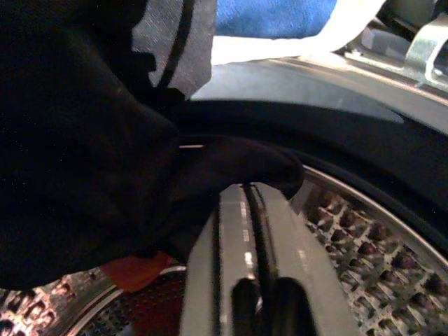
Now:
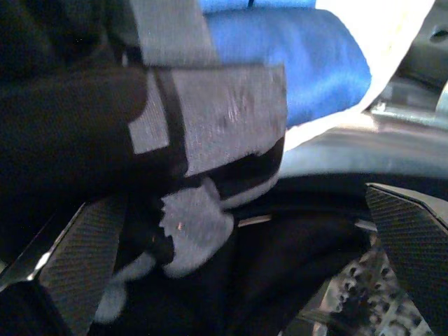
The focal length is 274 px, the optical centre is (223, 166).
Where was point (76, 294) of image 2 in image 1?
on the gripper
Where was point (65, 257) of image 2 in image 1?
on the gripper
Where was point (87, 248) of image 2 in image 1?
on the gripper
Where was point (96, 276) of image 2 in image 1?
on the gripper
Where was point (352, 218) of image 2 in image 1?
[295, 153]
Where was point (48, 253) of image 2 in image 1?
on the gripper
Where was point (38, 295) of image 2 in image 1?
on the gripper
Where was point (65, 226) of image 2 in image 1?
on the gripper
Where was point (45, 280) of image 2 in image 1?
on the gripper
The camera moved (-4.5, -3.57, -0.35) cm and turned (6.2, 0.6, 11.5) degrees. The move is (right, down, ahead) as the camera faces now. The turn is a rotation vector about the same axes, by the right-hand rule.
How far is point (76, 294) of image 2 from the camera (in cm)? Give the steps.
Match in image 1: it moves with the camera, so can't triangulate
Depth by eye ≈ 6.4 cm
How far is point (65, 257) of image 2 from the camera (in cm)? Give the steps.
Match in image 1: it moves with the camera, so can't triangulate
Depth by eye ≈ 6.0 cm
